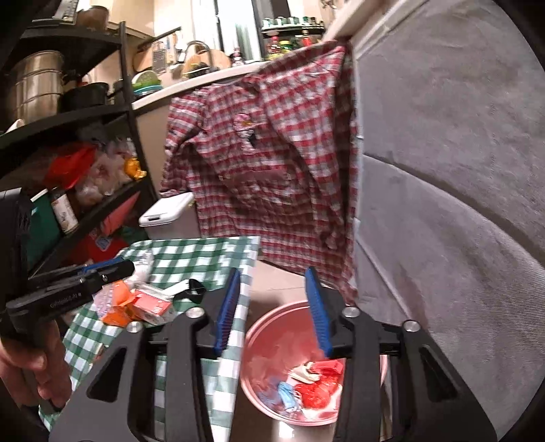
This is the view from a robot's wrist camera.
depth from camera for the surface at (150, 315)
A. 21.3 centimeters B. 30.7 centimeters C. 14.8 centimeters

B.

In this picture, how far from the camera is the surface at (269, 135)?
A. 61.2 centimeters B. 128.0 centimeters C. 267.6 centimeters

A.

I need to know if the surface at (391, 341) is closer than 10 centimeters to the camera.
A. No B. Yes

B.

